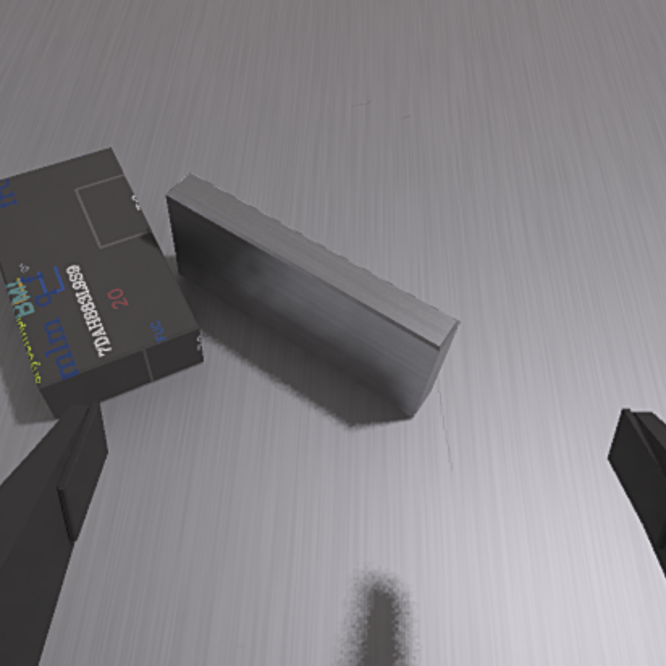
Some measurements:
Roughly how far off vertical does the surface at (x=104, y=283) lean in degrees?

90 deg

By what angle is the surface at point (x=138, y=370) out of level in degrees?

90 deg

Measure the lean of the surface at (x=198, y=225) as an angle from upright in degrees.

0 deg

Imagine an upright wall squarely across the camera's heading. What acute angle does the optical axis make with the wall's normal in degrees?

57 deg

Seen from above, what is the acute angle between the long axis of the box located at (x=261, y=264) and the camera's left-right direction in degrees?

33 deg

